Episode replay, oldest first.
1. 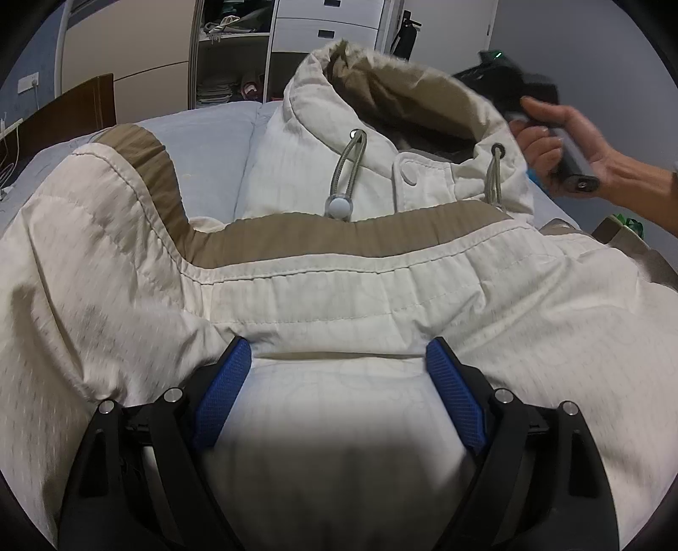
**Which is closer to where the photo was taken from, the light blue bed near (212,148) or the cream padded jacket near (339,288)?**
cream padded jacket

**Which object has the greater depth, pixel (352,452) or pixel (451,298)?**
pixel (451,298)

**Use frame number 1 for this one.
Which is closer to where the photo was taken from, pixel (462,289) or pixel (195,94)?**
pixel (462,289)

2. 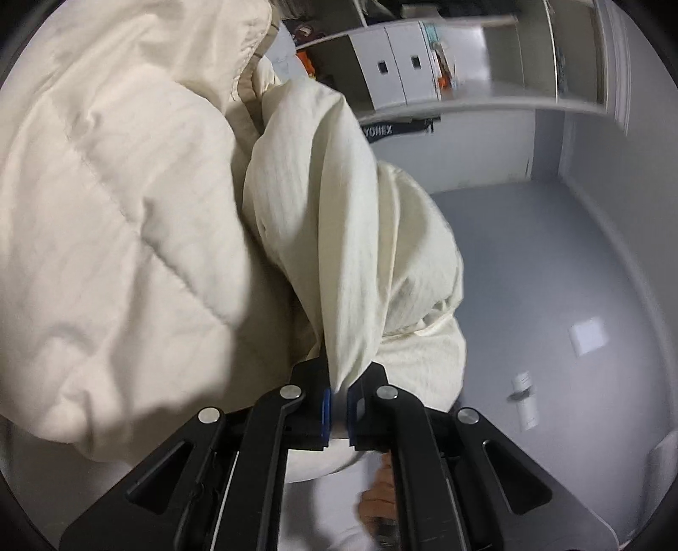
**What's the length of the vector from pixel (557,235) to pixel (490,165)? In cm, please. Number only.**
86.9

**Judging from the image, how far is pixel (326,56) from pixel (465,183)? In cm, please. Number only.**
164.6

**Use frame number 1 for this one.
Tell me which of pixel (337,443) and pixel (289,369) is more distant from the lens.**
pixel (289,369)

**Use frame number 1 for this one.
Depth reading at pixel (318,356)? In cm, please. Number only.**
10.7

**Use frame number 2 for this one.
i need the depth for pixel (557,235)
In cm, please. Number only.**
159.4

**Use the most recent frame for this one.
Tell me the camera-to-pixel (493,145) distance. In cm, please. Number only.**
171.0

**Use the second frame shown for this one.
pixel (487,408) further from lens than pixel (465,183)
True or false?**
False.

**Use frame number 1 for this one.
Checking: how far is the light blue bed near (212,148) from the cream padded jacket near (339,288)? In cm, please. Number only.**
34.0

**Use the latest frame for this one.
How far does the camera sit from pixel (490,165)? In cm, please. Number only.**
190.3

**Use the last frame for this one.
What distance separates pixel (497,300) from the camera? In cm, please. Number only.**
156.3

